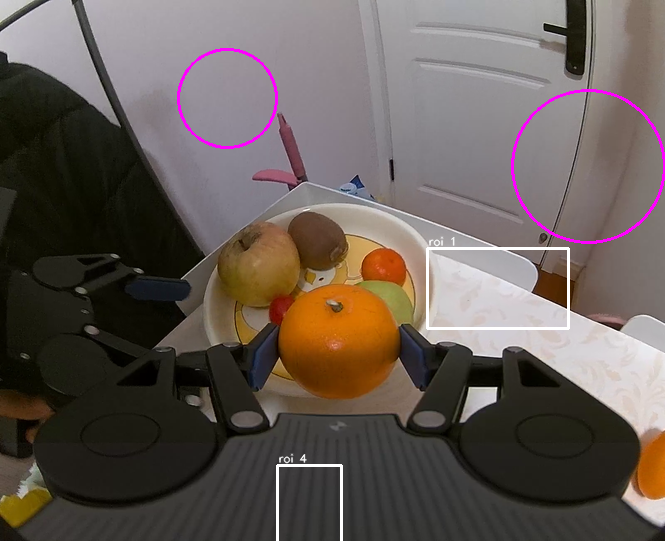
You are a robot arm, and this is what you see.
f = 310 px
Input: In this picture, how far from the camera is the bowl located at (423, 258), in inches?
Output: 10.2
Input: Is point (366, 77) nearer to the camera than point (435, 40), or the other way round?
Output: point (435, 40)
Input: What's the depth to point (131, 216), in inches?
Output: 18.6
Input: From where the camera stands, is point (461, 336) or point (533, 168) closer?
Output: point (461, 336)
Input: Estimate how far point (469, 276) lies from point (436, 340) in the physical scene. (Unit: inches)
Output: 2.9
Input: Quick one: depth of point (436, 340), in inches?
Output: 9.3
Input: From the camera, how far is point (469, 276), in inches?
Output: 10.7
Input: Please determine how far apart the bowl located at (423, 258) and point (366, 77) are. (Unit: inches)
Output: 43.1
